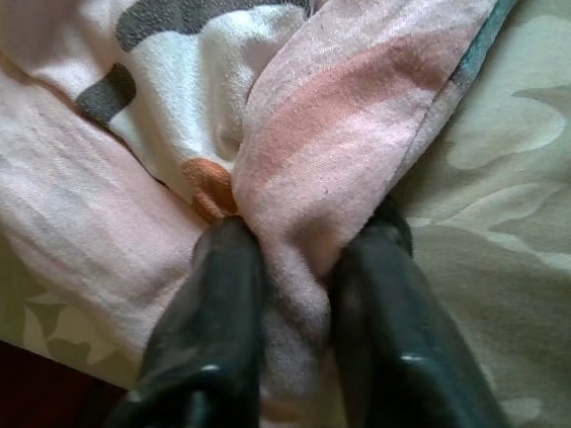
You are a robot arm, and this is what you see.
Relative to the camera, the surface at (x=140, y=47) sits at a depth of 10.0 cm.
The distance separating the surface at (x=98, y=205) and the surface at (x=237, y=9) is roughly 5.9 cm.
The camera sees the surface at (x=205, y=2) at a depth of 9.6 cm.
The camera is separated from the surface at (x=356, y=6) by 7.8 cm.
